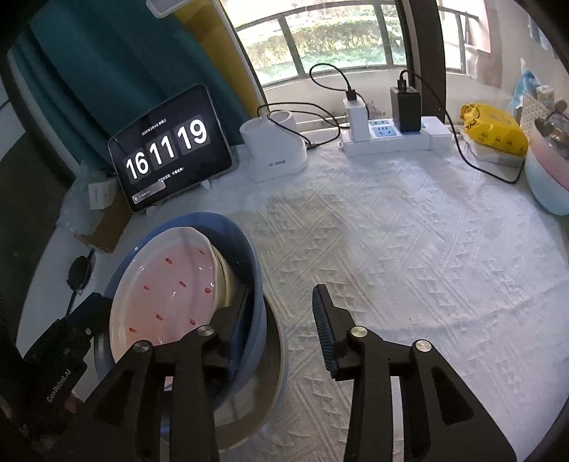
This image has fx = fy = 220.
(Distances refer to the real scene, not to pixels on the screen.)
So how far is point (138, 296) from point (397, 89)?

Straight line: 403 millimetres.

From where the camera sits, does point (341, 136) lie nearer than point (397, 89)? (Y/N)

N

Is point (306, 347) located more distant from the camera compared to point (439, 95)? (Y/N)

N

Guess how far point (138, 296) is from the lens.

Somewhere near 157 millimetres.

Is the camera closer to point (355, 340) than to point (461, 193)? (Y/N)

Y

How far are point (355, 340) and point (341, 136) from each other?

That's roughly 322 millimetres.

